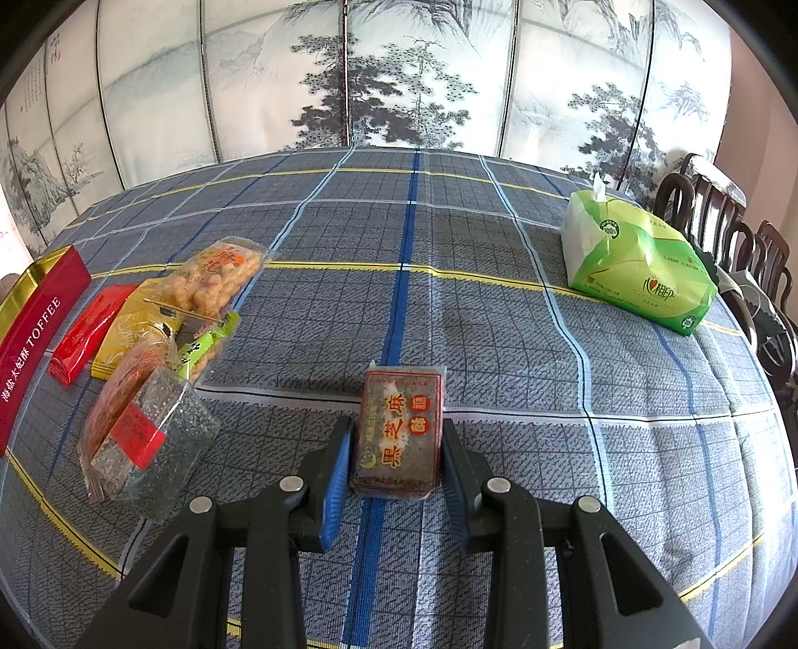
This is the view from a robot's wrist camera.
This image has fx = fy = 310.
Starting at the green pack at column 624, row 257 in the picture, which horizontal direction leads away from the red packet at column 400, row 424, right or left? Right
If a sideways scanning beam hits the red packet at column 400, row 424 after the green pack, is it travelling toward the left or right? Left
To touch the green pack, would the camera have to travel farther than the red packet at column 400, row 424 is from it? Yes
Treated as a south-up map, would the green pack lie to the north of the red packet at column 400, row 424? No
